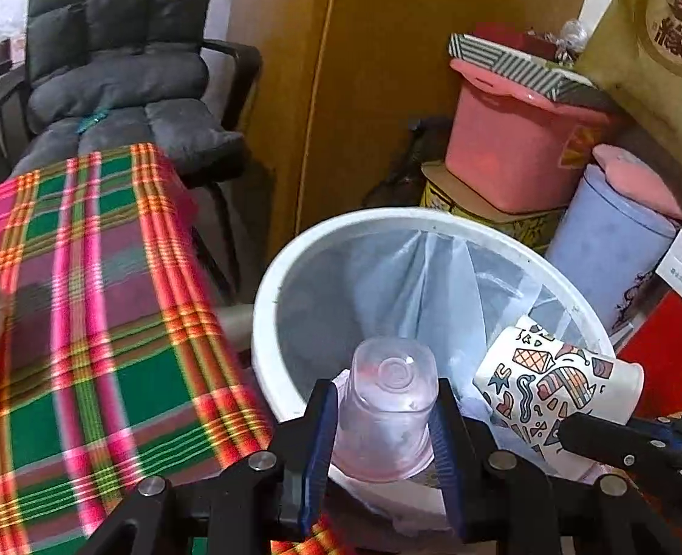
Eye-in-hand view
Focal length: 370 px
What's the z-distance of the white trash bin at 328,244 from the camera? Approx. 26.9 centimetres
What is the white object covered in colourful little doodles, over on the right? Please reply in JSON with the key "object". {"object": "paper cup"}
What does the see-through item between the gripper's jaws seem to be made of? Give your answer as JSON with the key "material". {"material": "plastic"}
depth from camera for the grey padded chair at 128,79 Approx. 58.5 centimetres
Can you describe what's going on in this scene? A gripper is holding a clear cup upside down over a round, lined bin, with a doodle-patterned cup at the bin's right side. A bright plaid cloth covers a surface on the left, with a dark padded chair behind it. Assorted tubs and boxes are piled up on the right, near a brown wooden panel.
